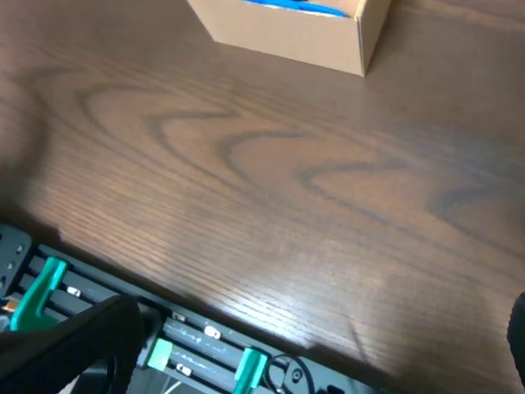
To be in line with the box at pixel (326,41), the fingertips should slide 0.1 inches right.
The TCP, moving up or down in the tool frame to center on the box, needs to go 1.3 inches up.
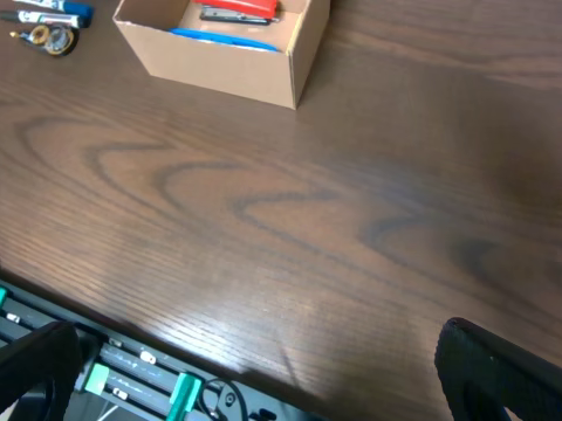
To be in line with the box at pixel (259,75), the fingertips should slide 0.1 inches right.
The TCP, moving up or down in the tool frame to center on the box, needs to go 1.3 inches up.
